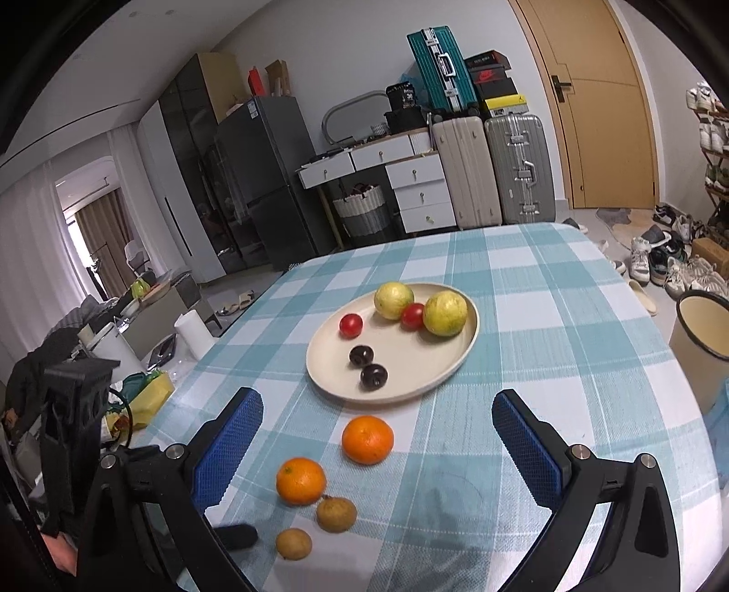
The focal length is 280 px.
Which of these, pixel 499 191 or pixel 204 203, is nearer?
pixel 499 191

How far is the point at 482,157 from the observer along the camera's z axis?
1.625 m

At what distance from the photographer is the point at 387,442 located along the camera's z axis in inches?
8.64

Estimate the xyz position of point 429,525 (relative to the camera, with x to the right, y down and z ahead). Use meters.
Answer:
(0.039, 0.157, 0.163)

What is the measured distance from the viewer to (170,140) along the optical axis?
93.73 inches

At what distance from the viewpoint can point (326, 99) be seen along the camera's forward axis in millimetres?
2215

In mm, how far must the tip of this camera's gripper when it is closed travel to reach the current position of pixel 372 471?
134

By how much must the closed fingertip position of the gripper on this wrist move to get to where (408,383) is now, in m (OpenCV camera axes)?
(0.032, 0.036, 0.162)

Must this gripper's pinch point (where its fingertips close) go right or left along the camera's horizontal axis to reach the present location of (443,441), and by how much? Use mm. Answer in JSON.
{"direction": "right", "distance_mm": 57}

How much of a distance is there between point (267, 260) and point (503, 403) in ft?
11.348

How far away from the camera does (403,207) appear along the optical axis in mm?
2097

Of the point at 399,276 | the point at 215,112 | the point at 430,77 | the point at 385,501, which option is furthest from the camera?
the point at 215,112

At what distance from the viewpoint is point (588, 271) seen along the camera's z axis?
1.162 feet

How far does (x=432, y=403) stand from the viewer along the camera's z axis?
26.4cm

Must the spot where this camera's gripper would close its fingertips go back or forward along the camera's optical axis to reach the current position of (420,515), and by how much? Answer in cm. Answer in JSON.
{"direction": "forward", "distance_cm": 4.3}

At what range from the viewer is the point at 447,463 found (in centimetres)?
20.5

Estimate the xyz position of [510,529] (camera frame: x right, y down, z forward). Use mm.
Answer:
(95, 153, 139)

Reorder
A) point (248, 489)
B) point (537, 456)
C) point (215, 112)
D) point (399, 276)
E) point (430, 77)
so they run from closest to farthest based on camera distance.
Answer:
point (537, 456) → point (248, 489) → point (399, 276) → point (430, 77) → point (215, 112)

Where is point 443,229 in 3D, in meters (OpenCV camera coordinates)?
(0.521, -0.686, 2.125)

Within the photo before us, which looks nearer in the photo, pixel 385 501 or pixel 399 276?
pixel 385 501

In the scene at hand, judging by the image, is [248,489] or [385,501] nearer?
[385,501]

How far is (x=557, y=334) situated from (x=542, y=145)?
189.4cm

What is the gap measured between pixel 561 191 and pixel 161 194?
4867 mm

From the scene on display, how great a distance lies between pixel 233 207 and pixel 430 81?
8.400 ft

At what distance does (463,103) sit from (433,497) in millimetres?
2143

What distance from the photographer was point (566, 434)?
0.183 meters

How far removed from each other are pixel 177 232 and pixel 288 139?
2189mm
